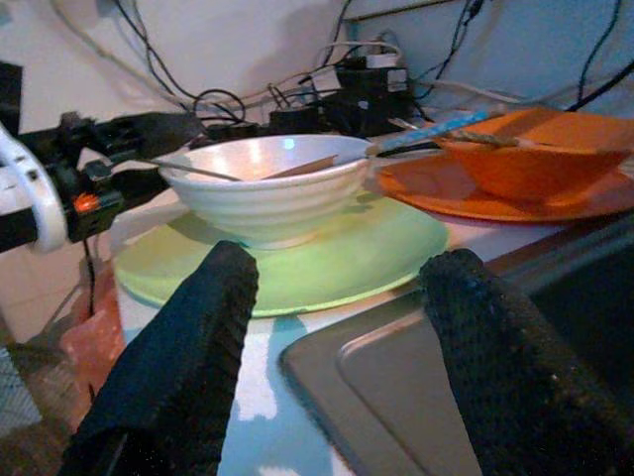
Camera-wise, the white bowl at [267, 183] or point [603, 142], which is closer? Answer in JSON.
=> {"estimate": "white bowl at [267, 183]"}
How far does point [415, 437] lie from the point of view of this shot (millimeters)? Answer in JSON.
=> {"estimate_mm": 149}
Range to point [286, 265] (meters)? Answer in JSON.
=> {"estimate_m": 0.271}
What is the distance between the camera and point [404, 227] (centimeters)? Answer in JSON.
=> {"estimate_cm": 30.3}
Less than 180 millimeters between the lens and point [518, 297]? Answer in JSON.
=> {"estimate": true}
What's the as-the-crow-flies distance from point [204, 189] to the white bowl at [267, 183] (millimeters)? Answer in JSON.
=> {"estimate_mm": 42}
